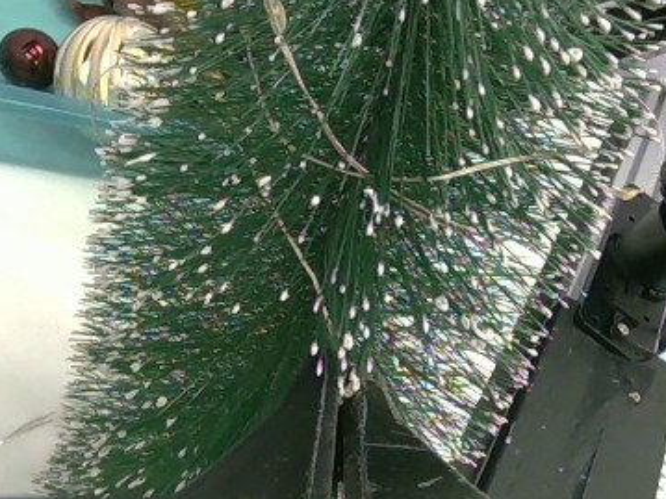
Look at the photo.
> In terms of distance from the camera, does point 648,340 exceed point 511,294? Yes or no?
yes
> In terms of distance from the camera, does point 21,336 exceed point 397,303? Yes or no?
yes
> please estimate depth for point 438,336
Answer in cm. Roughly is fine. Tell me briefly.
14 cm.
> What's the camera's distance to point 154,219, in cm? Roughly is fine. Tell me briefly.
It's roughly 15 cm from the lens.
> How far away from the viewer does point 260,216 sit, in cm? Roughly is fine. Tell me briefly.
Around 14 cm.
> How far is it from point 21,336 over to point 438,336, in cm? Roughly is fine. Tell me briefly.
Estimated: 30 cm.
